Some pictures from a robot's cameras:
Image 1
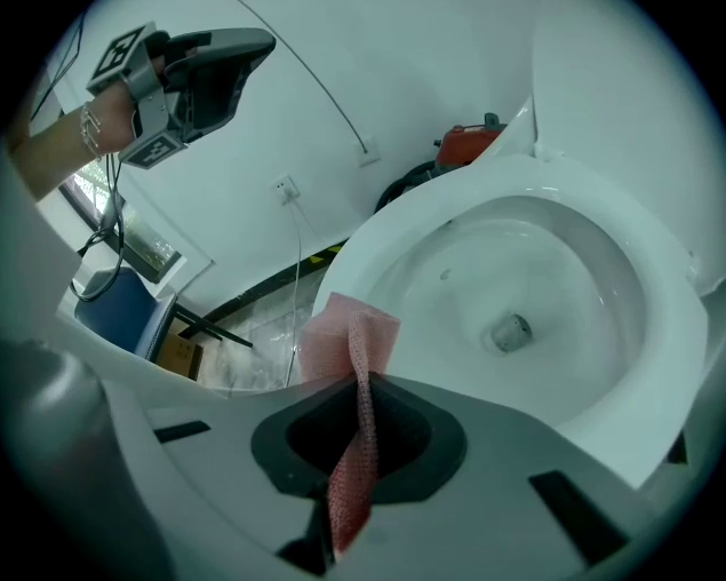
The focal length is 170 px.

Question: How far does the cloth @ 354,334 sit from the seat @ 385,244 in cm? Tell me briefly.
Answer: The distance is about 10.0 centimetres.

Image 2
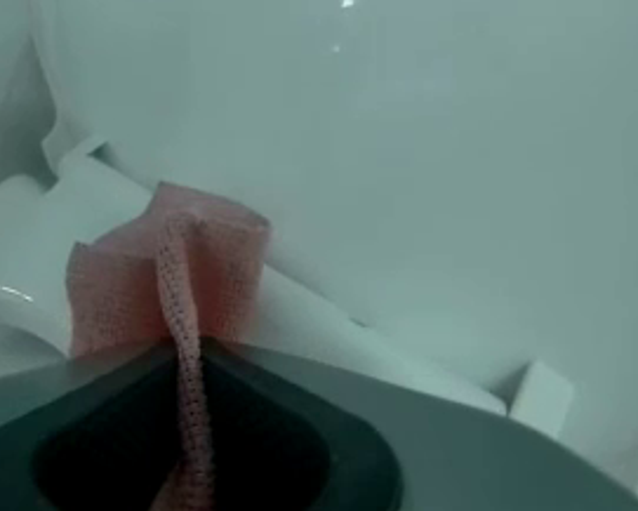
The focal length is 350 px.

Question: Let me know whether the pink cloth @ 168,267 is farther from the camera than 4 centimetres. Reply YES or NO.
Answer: YES

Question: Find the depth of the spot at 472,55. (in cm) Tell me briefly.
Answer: 8.3 centimetres from the camera.

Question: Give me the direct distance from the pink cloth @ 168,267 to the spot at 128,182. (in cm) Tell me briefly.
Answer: My estimate is 8.7 centimetres.

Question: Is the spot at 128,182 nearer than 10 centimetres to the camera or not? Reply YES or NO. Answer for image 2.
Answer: NO

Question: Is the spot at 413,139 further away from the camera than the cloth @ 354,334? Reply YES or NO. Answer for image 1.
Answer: YES

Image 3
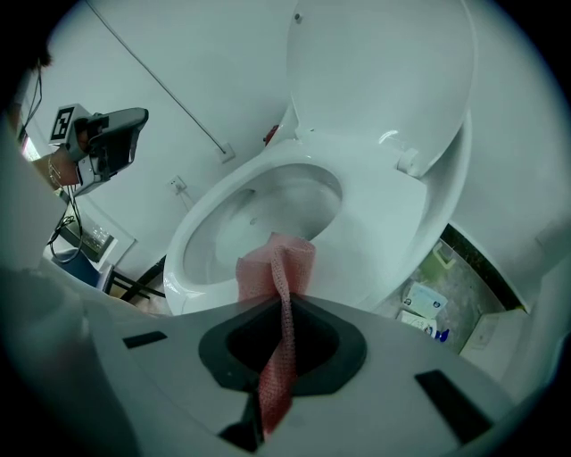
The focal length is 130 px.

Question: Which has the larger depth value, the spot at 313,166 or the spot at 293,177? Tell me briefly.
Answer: The spot at 293,177 is further away.

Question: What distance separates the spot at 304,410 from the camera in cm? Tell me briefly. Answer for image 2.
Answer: About 7.7 centimetres.

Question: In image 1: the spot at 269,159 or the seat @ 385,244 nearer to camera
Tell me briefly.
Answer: The seat @ 385,244, I think.

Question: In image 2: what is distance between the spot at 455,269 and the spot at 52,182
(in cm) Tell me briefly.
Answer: ~22.6 centimetres

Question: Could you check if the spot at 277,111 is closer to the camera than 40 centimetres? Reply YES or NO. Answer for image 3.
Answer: NO

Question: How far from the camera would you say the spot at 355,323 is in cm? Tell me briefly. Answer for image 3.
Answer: Roughly 5.9 centimetres.

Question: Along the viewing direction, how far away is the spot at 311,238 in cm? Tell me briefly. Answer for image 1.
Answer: Maybe 75.5 centimetres.

